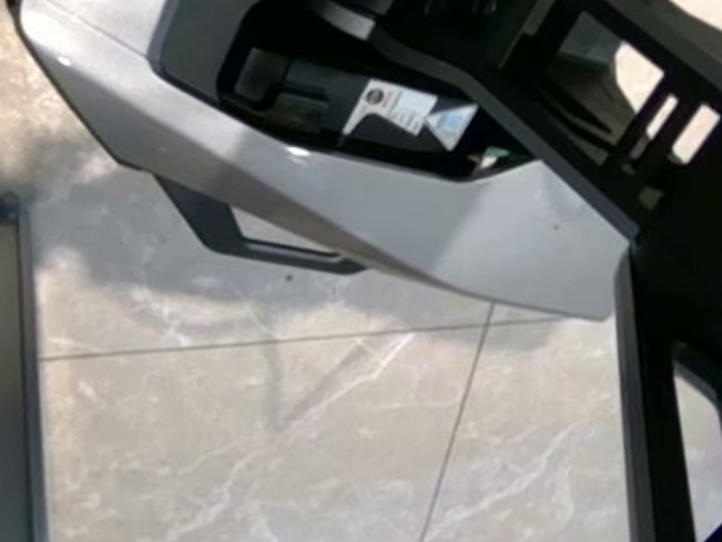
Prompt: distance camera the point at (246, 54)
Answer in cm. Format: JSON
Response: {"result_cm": 87.7}

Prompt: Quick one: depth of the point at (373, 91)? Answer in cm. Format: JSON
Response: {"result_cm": 92.2}

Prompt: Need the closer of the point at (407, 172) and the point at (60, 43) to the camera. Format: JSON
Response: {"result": "point at (60, 43)"}

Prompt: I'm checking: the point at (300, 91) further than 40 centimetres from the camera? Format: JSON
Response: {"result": true}

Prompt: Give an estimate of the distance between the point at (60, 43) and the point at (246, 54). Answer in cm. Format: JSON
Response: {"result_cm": 14.7}

